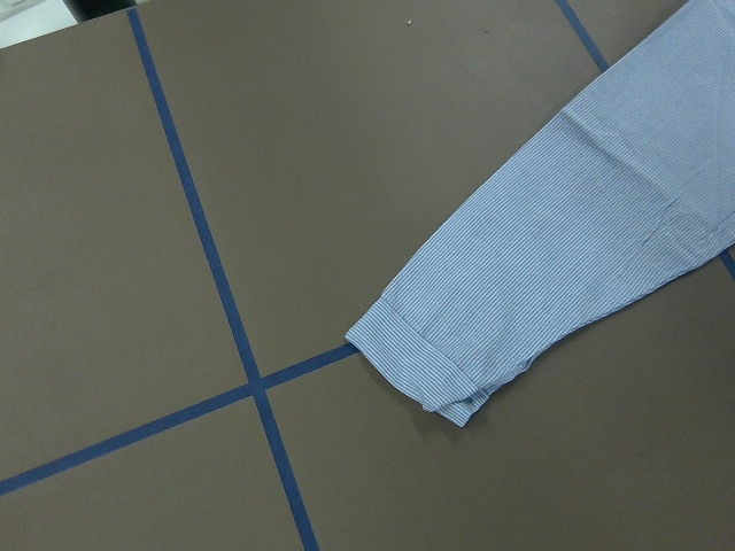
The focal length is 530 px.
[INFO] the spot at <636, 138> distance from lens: 484mm
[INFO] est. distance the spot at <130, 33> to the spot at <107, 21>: 28mm
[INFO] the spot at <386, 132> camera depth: 482mm
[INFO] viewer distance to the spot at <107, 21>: 512mm
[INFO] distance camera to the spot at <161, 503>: 389mm
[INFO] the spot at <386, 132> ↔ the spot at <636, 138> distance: 227mm
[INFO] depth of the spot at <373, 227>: 455mm
